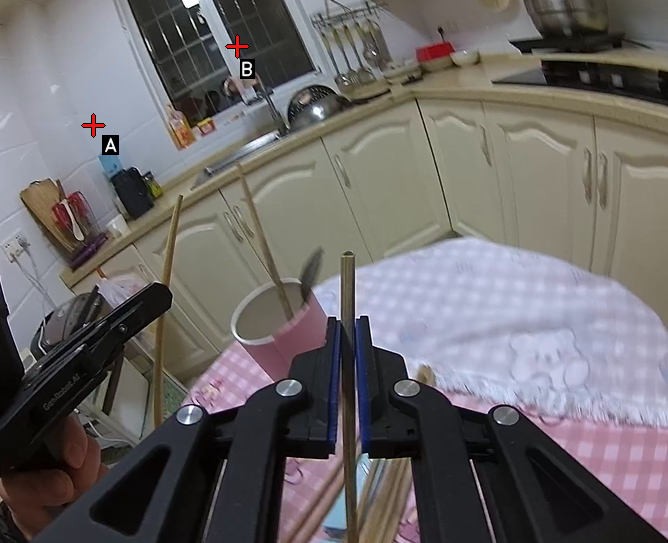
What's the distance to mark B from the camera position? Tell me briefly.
Seen from the camera, mark B lies at a depth of 137.3 centimeters.
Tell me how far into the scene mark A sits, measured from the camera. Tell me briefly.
In camera coordinates, mark A has a depth of 121.0 centimeters.
